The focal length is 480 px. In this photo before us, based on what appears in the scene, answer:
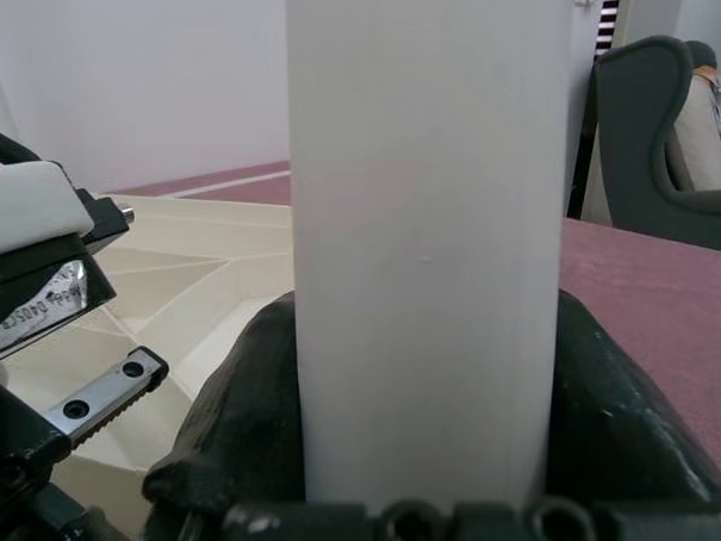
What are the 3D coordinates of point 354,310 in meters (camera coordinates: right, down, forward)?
(-0.001, 0.005, 0.059)

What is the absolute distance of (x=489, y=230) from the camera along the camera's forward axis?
0.183 feet

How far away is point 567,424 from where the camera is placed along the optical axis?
6.0 cm

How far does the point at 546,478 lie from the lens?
6.3 cm

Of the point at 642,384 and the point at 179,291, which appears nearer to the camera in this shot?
the point at 642,384

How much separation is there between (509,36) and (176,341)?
0.854 ft

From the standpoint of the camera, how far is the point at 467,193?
0.055 metres

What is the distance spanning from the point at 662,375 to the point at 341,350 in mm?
279

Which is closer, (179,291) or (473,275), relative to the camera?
(473,275)

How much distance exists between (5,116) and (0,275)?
60.5 cm

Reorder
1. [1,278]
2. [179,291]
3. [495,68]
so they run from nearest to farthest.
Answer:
1. [495,68]
2. [1,278]
3. [179,291]

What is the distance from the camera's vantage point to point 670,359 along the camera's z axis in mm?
287

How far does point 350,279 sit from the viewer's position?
0.058 m

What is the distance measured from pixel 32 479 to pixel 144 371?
3.9 cm

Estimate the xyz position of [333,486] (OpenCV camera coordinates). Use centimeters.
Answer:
(-0.4, 2.9, 6.5)

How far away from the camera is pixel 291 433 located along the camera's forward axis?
6.2 centimetres

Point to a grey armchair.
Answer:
(669,144)

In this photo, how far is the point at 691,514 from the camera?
5.5 cm
